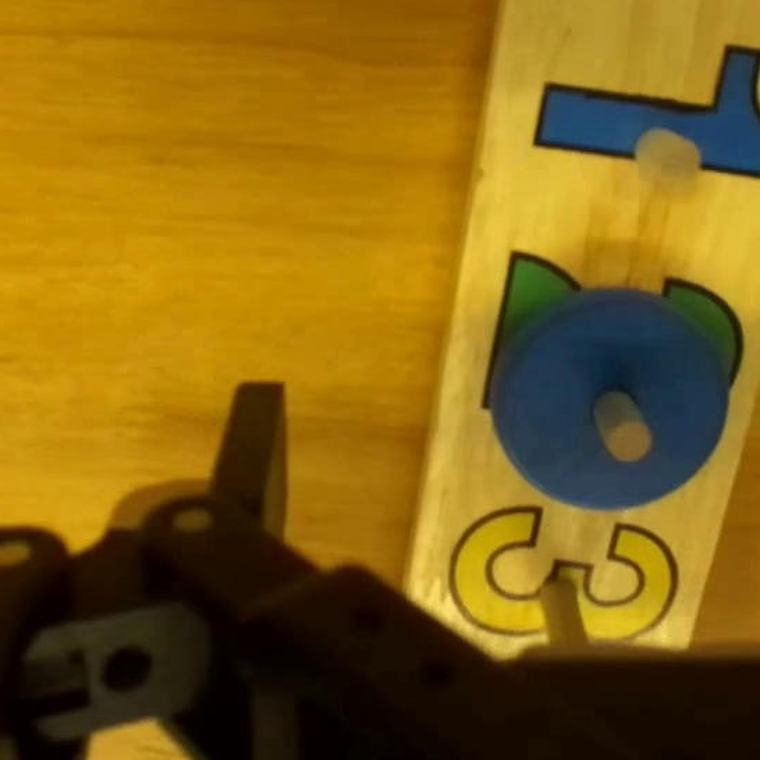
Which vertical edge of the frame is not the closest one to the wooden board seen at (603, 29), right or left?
left
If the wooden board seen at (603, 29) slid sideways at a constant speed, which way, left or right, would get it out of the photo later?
left
